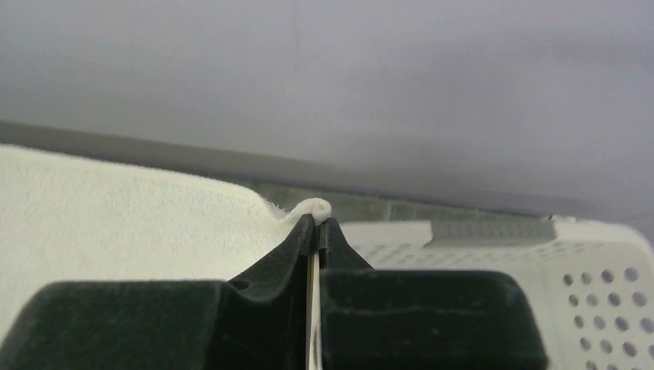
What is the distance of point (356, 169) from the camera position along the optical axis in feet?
0.775

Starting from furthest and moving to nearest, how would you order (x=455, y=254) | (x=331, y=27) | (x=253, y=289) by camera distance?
1. (x=455, y=254)
2. (x=331, y=27)
3. (x=253, y=289)

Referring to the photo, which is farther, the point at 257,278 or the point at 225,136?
the point at 225,136

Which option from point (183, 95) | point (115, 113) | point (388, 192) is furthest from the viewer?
point (388, 192)

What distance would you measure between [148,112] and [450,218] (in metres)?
0.235

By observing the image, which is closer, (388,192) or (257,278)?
(257,278)

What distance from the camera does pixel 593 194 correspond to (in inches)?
9.74

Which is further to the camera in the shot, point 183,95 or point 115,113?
point 115,113

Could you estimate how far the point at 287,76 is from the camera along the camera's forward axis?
15.2 cm

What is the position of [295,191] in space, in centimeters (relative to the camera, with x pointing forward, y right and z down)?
(26.8, -3.0, 0.6)

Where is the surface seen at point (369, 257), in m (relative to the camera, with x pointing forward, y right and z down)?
(0.207, 0.023, 0.046)

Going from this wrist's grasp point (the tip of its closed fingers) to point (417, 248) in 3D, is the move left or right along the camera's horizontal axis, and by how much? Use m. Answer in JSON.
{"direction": "right", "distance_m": 0.056}

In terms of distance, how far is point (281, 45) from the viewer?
5.30 inches

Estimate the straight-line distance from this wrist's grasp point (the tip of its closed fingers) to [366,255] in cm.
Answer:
6.3

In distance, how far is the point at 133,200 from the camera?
7.55 inches

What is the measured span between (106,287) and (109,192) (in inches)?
7.54

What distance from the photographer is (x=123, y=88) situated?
6.63 inches

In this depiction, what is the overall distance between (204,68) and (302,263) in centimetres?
10.8

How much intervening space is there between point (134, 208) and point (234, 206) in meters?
0.060

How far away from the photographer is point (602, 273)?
0.226m

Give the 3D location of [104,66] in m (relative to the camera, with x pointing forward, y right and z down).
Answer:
(0.154, -0.107, -0.054)

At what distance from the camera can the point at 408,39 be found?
0.417 feet

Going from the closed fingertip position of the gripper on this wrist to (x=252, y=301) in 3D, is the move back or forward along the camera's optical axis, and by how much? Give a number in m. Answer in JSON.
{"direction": "back", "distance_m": 0.108}

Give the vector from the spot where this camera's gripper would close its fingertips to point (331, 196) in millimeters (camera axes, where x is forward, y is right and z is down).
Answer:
(124, 4, -8)

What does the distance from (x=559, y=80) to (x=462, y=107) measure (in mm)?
40

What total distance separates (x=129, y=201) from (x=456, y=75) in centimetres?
18.6

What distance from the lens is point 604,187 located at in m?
0.235
